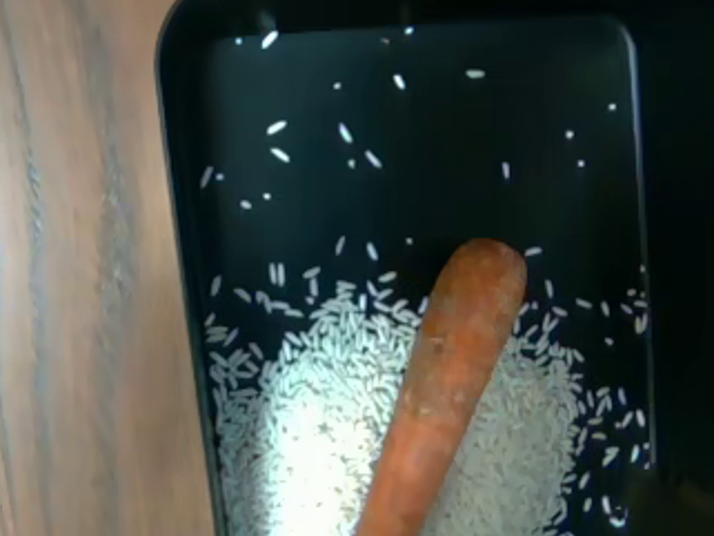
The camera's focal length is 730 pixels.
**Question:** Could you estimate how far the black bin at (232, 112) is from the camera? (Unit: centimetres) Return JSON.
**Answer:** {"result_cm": 22.1}

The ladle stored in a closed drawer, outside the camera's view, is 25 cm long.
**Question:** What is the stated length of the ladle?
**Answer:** The ladle is stated to be 25 cm long.

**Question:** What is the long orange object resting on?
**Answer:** The orange object is resting on a pile of white grains.

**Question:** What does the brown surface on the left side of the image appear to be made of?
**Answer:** The brown surface appears to be made of wood.

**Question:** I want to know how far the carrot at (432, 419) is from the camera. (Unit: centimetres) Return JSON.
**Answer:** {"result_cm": 23.2}

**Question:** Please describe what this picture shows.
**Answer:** The picture shows a carrot and many scattered white grains resembling rice in a black tray, with a brown wood-grain surface visible on the left.

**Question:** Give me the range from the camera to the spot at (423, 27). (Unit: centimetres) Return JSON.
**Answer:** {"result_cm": 24.0}

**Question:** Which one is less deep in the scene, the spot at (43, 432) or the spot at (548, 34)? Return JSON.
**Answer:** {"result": "spot at (43, 432)"}

